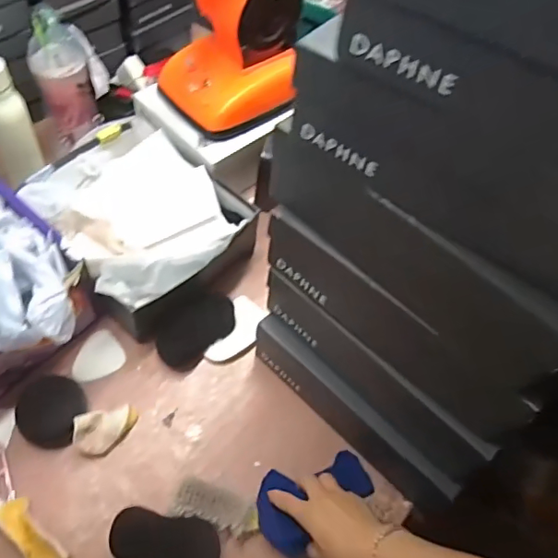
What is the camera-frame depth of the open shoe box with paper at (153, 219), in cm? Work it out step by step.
Opposite edges: (90, 148), (200, 295)
Real size parallel to the image plane ≈ 29.6 cm
Size in pixels = √((200 − 90)² + (295 − 148)²) = 184 px
Focal length ≈ 520 px
Depth = focal length × real size ÷ size in pixels = 520 × 29.6 ÷ 184 = 83.7 cm
